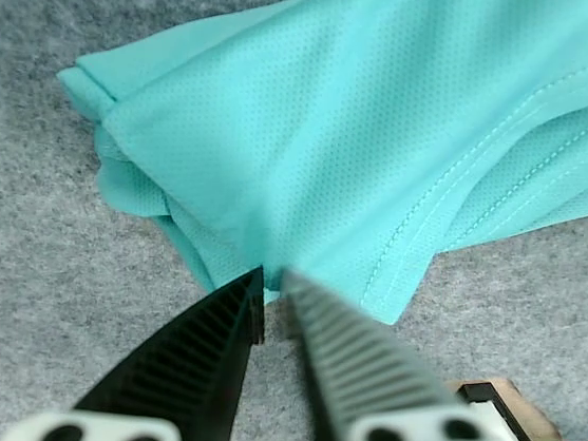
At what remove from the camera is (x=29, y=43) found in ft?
0.45

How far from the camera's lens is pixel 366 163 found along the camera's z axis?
4.88 inches

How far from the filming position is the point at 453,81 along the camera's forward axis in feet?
0.39

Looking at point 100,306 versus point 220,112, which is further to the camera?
point 100,306

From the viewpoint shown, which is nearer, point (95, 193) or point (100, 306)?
point (95, 193)

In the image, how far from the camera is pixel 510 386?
225 millimetres

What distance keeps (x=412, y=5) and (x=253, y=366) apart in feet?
0.50

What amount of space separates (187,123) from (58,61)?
53 millimetres

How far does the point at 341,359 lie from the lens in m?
0.09

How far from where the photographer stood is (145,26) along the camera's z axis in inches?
5.37

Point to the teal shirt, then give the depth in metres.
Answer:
(373, 137), 0.122 metres

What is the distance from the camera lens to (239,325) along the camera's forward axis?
0.353 feet

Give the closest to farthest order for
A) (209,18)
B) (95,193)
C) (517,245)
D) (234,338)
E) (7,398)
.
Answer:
(234,338) → (209,18) → (95,193) → (517,245) → (7,398)

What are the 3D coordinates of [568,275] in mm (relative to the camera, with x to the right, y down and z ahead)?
(109, 22, 192)

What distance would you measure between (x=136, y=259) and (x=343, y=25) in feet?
0.37

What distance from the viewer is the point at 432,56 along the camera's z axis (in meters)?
0.12

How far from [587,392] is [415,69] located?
196 mm

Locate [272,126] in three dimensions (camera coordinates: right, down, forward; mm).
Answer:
(-5, -24, 121)
